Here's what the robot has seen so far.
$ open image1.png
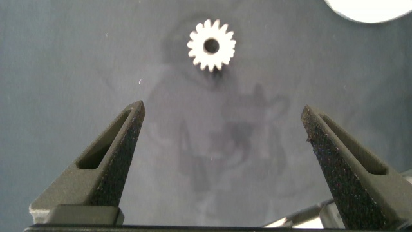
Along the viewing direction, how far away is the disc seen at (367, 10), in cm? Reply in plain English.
The estimated depth of the disc seen at (367, 10) from the camera is 20.4 centimeters.
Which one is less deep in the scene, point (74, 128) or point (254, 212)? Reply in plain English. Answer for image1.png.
For point (74, 128) versus point (254, 212), closer to the camera is point (74, 128).
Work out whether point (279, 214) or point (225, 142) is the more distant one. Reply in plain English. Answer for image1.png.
Seen from the camera, of point (279, 214) and point (225, 142) the further one is point (279, 214).
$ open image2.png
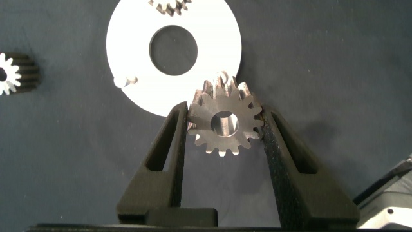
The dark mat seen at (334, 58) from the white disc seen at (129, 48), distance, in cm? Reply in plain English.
Going straight from the dark mat seen at (334, 58) to the white disc seen at (129, 48) covers 21.5 centimeters.
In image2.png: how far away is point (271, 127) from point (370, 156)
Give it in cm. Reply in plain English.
As the crow flies, point (370, 156) to point (271, 127) is 22.3 centimeters.
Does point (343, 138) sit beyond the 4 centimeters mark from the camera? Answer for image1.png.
yep
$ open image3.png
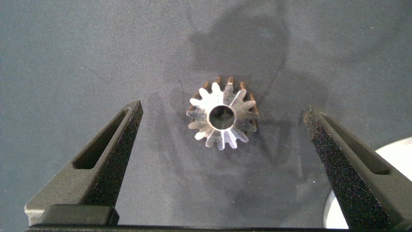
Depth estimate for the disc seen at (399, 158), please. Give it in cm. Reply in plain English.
The depth of the disc seen at (399, 158) is 13.8 centimeters.
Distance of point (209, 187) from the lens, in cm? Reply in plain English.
The estimated depth of point (209, 187) from the camera is 17.0 centimeters.
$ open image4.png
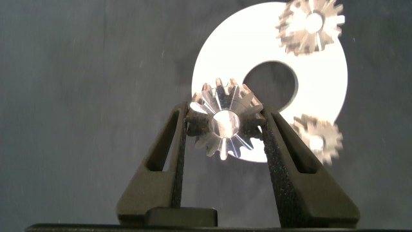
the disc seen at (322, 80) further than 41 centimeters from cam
nope
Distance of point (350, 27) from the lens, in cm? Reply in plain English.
Looking through the camera, point (350, 27) is about 18.1 centimeters away.
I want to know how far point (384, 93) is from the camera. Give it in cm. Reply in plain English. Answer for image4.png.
The range from the camera to point (384, 93) is 19.6 centimeters.
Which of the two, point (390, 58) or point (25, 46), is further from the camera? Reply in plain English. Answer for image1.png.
From the camera's viewpoint, the farther of point (390, 58) and point (25, 46) is point (390, 58).
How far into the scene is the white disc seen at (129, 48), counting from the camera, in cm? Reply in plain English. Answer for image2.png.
The depth of the white disc seen at (129, 48) is 21.5 centimeters.
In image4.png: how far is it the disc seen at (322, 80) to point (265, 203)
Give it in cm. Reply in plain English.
distance from the disc seen at (322, 80) to point (265, 203) is roughly 13.7 centimeters
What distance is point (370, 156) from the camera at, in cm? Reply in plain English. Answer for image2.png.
The range from the camera to point (370, 156) is 24.5 centimeters.
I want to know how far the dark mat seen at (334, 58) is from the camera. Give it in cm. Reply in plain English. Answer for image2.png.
The distance between the lens and the dark mat seen at (334, 58) is 21.8 centimeters.
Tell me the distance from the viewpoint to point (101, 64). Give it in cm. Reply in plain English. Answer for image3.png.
Point (101, 64) sits 14.9 centimeters from the camera.
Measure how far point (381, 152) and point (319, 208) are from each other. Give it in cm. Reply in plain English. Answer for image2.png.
The Euclidean distance from point (381, 152) to point (319, 208) measures 24.7 centimeters.
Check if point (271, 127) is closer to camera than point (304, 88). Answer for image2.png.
yep
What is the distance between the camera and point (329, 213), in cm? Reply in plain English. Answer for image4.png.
From where the picture was taken, point (329, 213) is about 6.3 centimeters away.
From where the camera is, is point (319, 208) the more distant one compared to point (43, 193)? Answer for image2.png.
nope
